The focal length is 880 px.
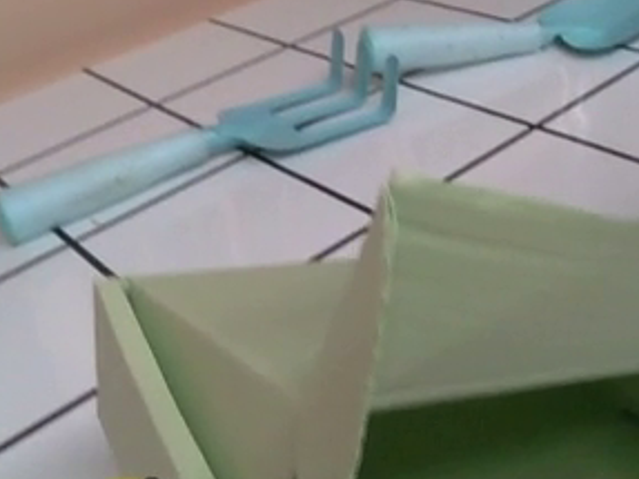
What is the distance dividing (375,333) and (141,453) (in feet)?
0.30

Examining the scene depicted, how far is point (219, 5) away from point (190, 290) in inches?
18.95

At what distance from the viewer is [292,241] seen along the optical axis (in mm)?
372

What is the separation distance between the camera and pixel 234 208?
1.321 feet

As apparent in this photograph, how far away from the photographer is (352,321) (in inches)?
4.57

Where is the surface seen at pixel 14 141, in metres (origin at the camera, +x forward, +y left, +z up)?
(0.506, 0.174, 0.056)

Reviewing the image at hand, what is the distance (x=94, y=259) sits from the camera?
386 millimetres

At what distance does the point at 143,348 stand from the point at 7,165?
0.32 metres

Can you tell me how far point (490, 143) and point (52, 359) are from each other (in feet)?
0.71

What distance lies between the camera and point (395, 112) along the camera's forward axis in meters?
0.45

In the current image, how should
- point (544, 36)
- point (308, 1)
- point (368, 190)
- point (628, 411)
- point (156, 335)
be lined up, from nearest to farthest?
point (156, 335)
point (628, 411)
point (368, 190)
point (544, 36)
point (308, 1)

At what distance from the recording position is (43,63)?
59.9 centimetres

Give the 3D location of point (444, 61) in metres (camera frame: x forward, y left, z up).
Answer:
(0.478, -0.068, 0.098)

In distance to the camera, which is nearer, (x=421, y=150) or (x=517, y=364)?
(x=517, y=364)

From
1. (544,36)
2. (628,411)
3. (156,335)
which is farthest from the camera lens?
(544,36)

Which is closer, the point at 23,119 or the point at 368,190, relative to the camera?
the point at 368,190

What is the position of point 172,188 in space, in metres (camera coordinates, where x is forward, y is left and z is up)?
(0.426, 0.070, 0.025)

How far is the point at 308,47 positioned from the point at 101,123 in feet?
0.46

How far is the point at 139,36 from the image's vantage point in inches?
24.32

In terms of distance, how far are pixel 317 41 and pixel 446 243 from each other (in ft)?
1.54

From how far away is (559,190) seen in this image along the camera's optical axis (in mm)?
370

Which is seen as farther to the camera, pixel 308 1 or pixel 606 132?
pixel 308 1

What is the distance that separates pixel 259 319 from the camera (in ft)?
0.64
